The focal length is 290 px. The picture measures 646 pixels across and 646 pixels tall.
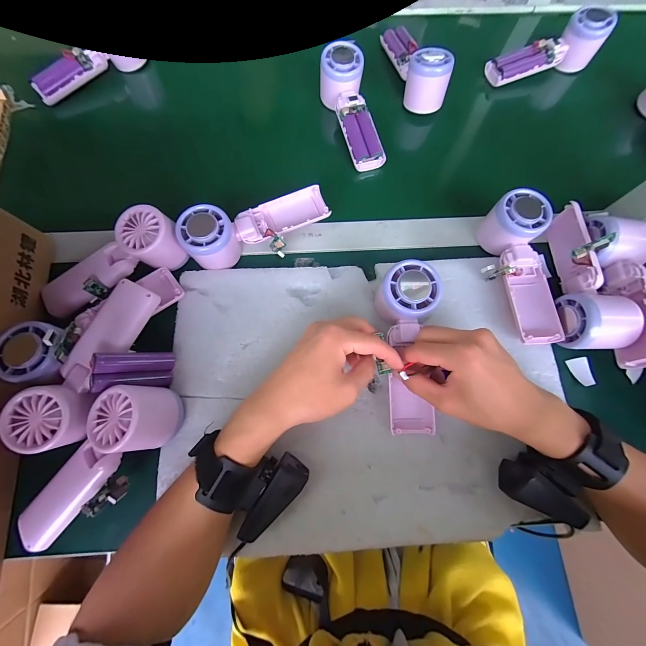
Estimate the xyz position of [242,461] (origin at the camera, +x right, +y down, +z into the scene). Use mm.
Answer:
(-62, 106, 222)

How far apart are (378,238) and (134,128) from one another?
478 mm

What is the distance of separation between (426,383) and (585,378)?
198 mm

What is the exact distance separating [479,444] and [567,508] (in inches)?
2.97

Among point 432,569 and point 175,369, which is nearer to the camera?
point 175,369

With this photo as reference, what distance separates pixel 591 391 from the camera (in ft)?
1.016

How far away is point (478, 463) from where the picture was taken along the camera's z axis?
28.1cm

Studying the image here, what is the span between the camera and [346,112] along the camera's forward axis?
0.387 meters

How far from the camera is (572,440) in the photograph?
22.9 cm

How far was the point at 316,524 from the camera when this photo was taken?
26.6cm

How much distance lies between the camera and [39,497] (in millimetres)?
262

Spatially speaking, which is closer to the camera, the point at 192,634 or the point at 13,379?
the point at 13,379

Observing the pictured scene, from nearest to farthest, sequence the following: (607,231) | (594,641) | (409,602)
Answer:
(607,231), (409,602), (594,641)

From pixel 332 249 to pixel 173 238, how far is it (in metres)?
0.177

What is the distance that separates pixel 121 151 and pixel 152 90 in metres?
0.114

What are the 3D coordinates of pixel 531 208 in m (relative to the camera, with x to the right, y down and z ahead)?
(0.222, -0.122, 0.308)

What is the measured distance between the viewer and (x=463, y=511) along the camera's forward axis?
27.2cm

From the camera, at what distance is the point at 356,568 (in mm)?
347

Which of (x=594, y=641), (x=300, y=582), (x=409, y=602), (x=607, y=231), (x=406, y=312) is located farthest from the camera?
(x=594, y=641)

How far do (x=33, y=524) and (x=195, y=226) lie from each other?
1.007 ft

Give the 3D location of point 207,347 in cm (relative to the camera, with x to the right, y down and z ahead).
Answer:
(-12.2, 2.6, 30.7)

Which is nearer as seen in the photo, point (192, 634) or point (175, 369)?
point (175, 369)

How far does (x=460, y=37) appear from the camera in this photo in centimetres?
53.3
